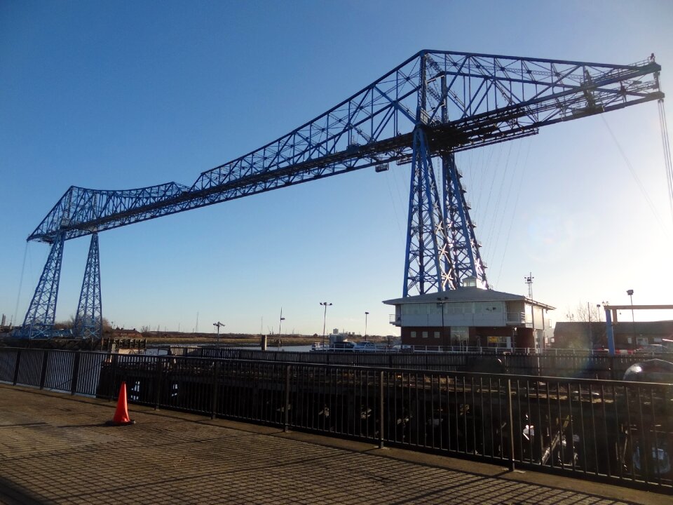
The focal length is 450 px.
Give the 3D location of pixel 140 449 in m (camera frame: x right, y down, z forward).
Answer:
(-2.54, 2.55, 5.86)

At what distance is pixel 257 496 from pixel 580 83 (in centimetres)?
3623

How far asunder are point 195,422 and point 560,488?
18.5 feet

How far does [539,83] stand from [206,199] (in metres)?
37.7

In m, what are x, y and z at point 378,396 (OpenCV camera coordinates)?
(0.64, 2.21, 6.95)

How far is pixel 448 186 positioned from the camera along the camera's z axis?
1654 inches

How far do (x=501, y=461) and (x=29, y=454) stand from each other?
5702 mm

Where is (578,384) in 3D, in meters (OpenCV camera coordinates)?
(2.74, 1.50, 5.14)

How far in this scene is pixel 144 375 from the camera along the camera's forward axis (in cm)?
1021

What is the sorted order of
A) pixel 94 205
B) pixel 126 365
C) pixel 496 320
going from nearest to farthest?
pixel 126 365 < pixel 496 320 < pixel 94 205

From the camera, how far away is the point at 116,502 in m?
4.05

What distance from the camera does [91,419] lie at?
7840mm

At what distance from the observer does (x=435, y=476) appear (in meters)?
4.91

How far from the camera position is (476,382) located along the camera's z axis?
6262mm

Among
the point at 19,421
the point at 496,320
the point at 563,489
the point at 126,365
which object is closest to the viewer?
the point at 563,489

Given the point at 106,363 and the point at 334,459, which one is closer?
the point at 334,459

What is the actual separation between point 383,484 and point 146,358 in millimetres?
7036

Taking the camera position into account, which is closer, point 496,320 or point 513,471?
point 513,471

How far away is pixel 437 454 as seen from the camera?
580 centimetres

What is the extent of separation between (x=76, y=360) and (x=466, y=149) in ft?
121

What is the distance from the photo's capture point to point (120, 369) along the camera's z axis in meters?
10.4

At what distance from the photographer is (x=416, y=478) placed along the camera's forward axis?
4.83 meters

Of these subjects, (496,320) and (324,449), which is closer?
(324,449)
